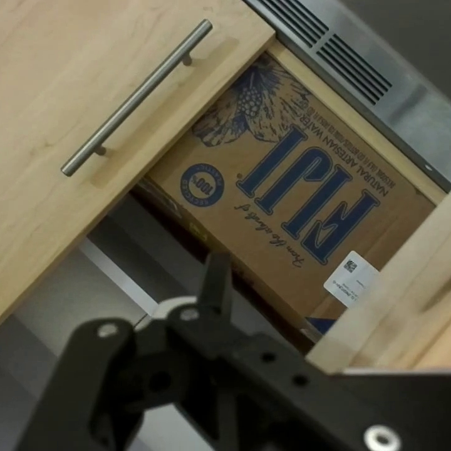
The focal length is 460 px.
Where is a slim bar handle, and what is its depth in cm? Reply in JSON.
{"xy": [138, 96], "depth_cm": 43.1}
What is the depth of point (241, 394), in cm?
9.3
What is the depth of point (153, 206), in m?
0.60
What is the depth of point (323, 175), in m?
0.49
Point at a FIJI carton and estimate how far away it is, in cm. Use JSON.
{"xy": [294, 181], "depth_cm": 48.7}
